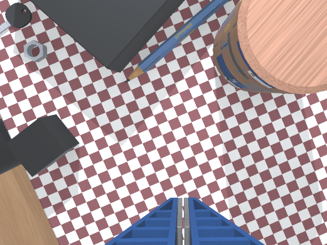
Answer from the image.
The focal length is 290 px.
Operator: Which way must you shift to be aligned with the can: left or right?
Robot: Right
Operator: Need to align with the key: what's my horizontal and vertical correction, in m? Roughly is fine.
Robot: 0.15 metres to the left / 0.12 metres up
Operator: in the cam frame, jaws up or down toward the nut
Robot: Up
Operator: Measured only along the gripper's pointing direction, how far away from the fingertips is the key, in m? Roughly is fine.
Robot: 0.11 metres
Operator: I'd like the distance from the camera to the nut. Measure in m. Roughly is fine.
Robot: 0.25 metres
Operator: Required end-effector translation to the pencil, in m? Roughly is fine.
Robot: 0.01 metres to the right / 0.11 metres up / 0.11 metres forward
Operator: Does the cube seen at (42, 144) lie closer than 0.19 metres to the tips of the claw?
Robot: Yes
